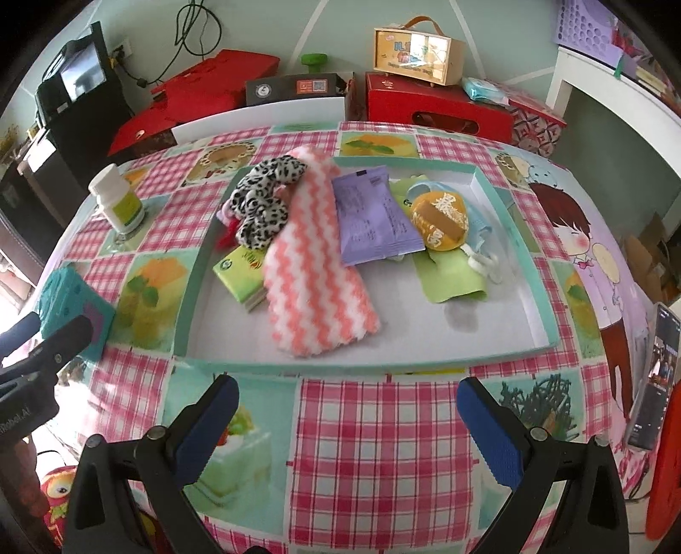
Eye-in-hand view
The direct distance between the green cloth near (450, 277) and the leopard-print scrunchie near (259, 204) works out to 157 mm.
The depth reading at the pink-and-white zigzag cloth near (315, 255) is 185 mm.
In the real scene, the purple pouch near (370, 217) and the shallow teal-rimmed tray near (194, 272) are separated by 153 mm, point to point.
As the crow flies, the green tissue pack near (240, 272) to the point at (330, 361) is 96 mm.
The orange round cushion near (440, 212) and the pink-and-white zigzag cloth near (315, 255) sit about 106 mm from each other.
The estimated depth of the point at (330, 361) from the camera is 181 mm.
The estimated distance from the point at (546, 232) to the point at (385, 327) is 247 mm.
